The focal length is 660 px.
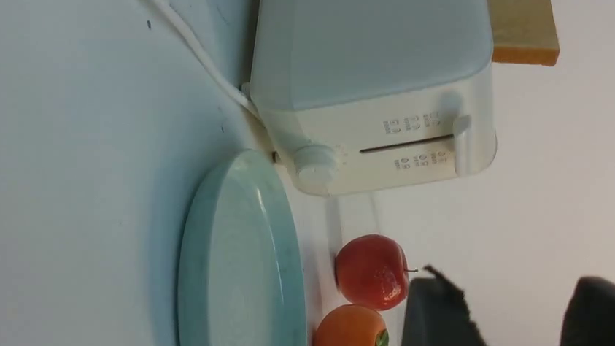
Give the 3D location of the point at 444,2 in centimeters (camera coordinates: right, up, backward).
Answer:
(8.7, 10.8, -42.6)

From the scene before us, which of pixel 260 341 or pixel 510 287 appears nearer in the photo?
pixel 260 341

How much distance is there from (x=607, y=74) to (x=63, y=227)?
751mm

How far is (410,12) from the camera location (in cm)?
42.7

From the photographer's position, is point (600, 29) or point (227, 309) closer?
point (227, 309)

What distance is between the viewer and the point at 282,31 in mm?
445

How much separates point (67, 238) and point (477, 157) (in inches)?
11.41

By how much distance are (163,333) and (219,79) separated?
15.9 centimetres

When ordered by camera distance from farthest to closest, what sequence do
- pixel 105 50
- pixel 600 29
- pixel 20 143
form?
pixel 600 29 → pixel 105 50 → pixel 20 143

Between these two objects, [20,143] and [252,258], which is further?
[252,258]

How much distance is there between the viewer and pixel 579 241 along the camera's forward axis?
926 millimetres

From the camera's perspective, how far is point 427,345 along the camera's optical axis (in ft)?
0.318

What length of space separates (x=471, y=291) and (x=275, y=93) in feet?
2.190

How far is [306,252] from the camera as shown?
541mm

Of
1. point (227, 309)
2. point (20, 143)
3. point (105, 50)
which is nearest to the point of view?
point (20, 143)

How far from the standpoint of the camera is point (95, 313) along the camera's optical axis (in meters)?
0.245

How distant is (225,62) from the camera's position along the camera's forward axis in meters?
0.416

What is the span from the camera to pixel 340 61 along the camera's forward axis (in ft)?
1.372

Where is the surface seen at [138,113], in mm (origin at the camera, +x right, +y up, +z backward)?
(-76, 27, -293)

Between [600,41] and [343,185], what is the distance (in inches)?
18.99

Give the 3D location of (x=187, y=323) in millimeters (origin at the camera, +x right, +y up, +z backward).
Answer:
(-55, -69, -300)

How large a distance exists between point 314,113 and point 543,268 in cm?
65.2

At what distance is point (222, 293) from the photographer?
35.3 centimetres
